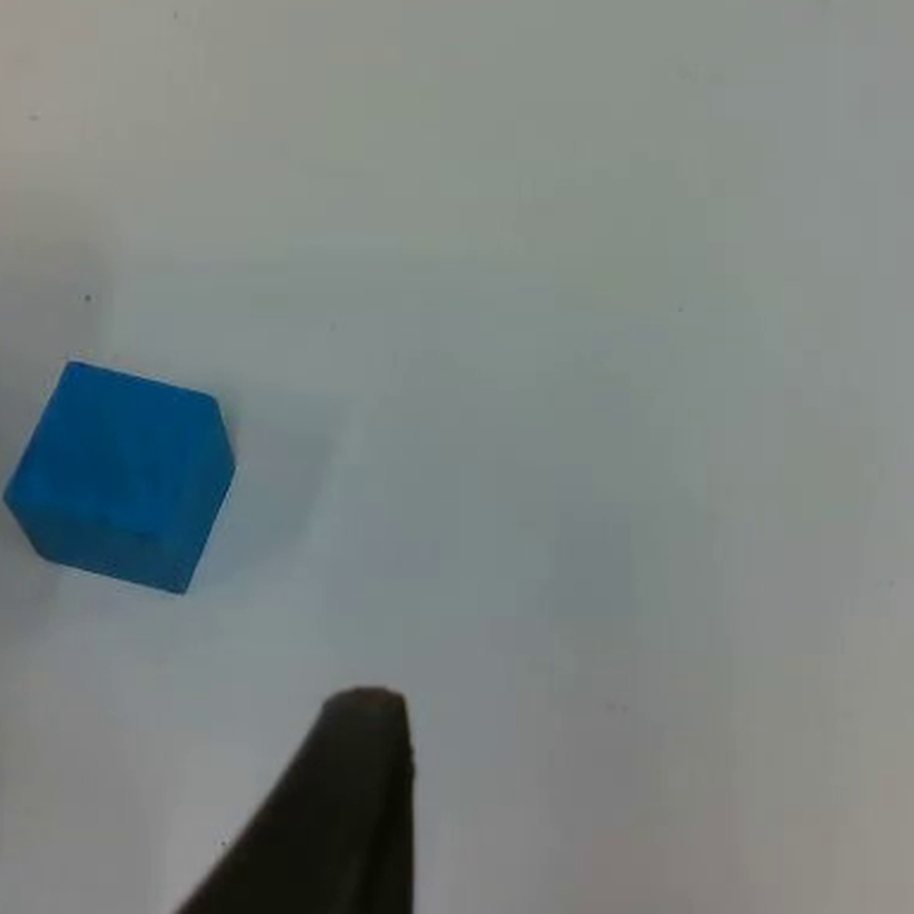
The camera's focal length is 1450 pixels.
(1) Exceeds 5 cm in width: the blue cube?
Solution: Yes
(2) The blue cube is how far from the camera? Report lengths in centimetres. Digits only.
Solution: 43.0
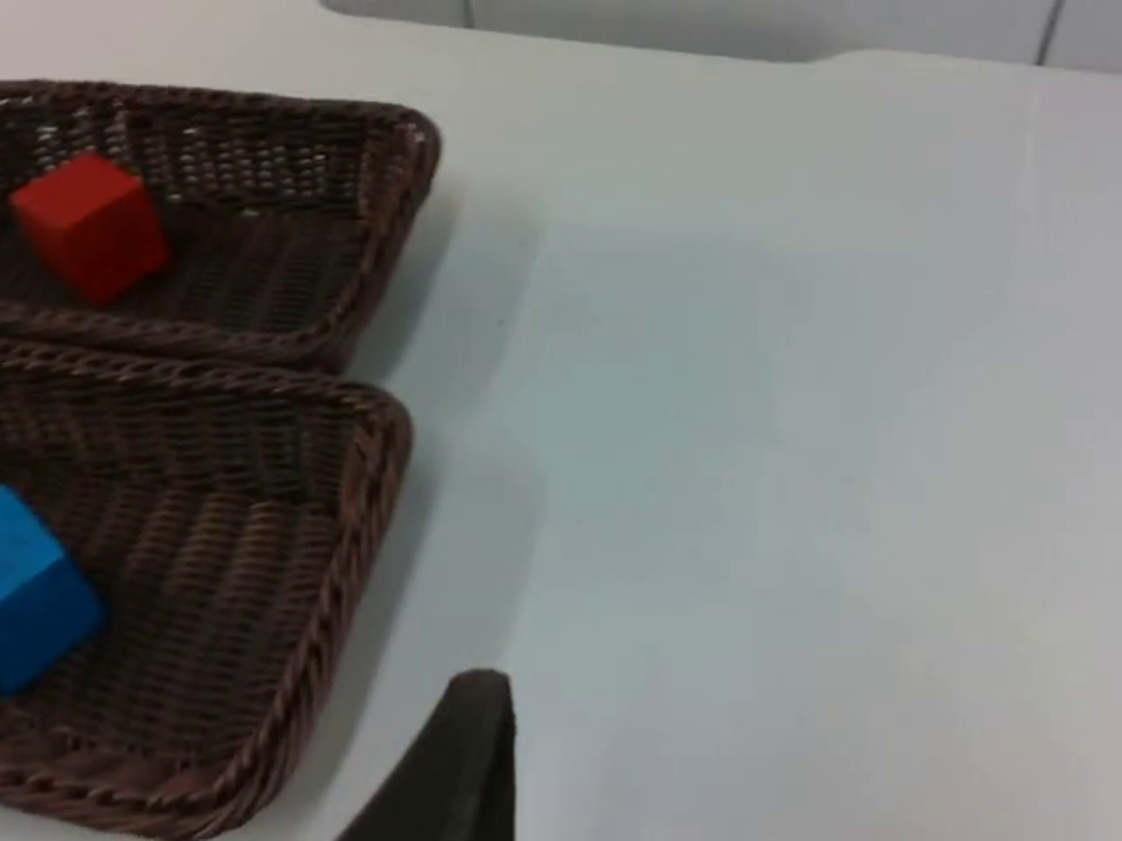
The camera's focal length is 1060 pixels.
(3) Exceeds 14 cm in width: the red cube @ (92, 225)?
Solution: No
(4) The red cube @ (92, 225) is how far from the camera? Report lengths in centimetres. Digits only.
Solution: 53.1
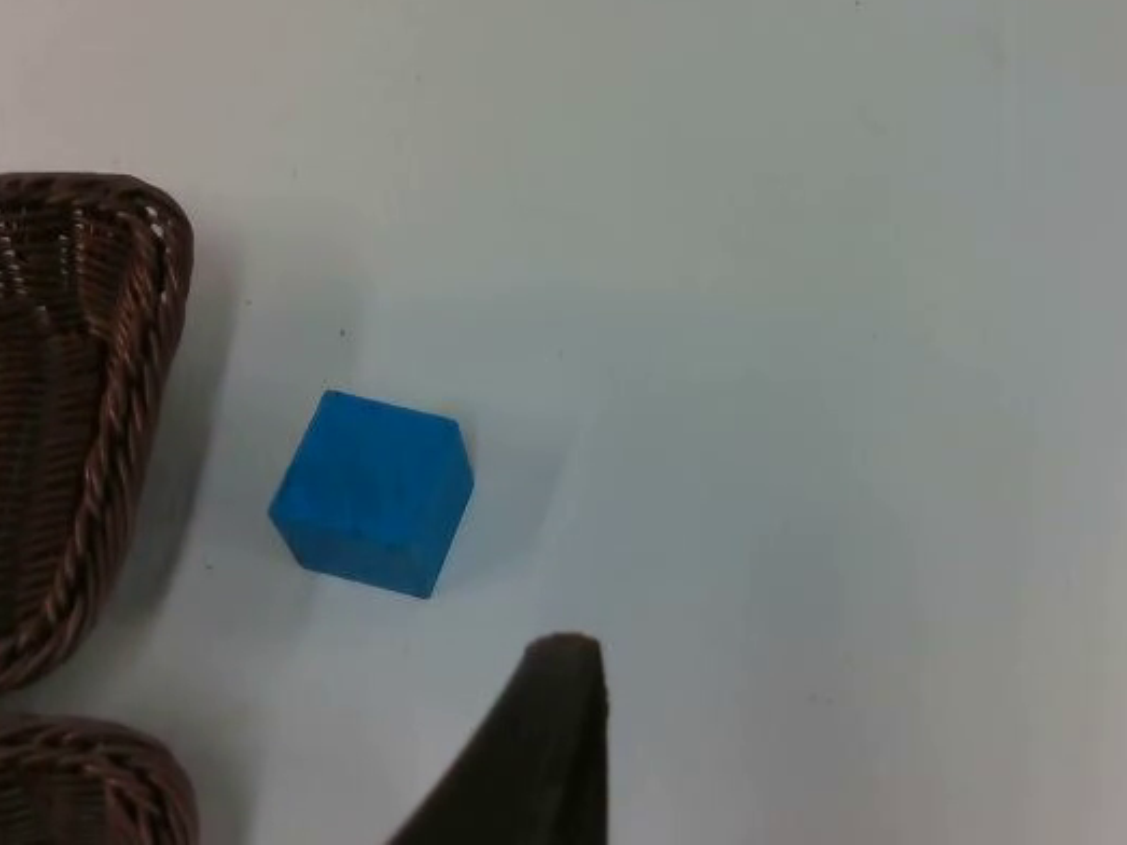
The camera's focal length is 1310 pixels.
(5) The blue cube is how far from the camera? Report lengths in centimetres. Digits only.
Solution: 43.5
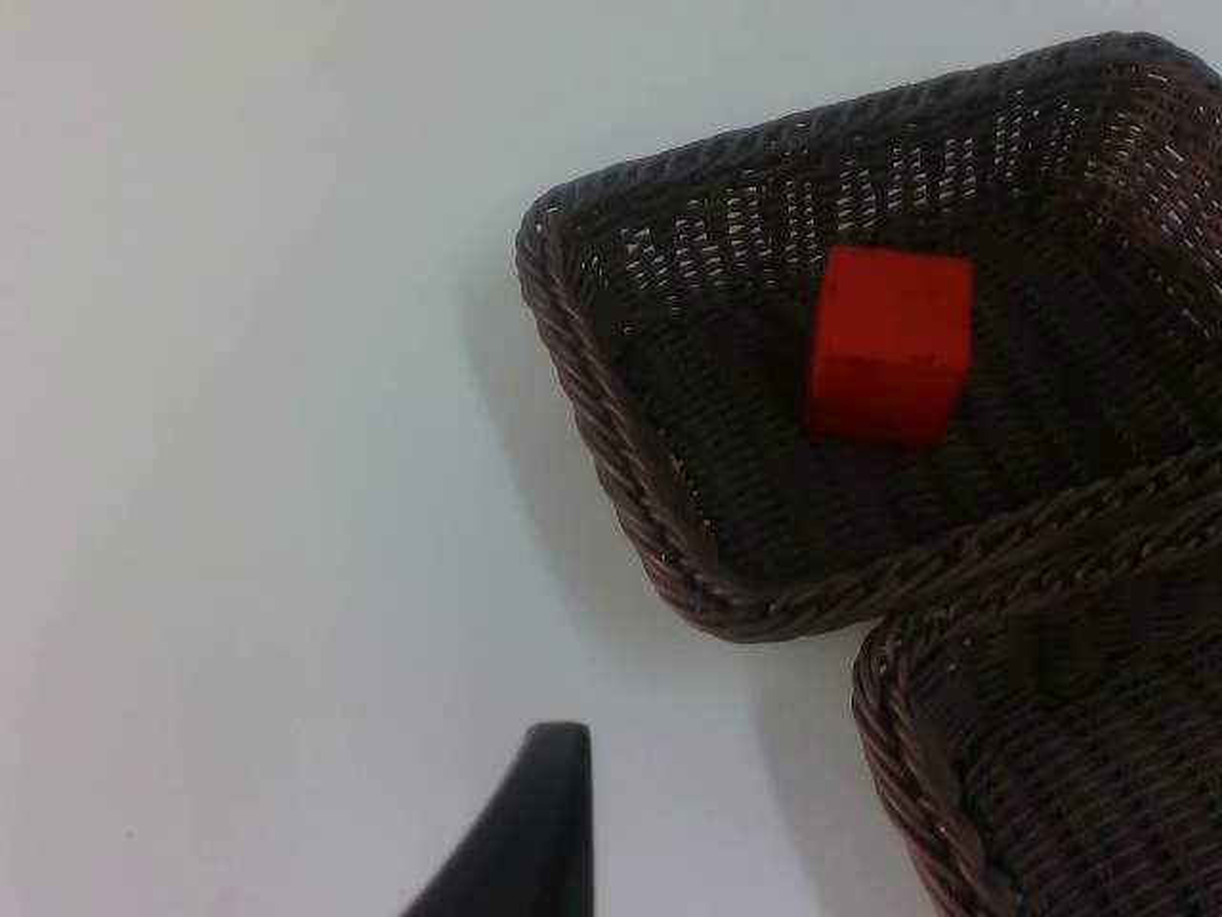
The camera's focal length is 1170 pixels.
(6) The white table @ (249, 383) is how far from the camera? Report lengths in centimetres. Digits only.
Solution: 46.5
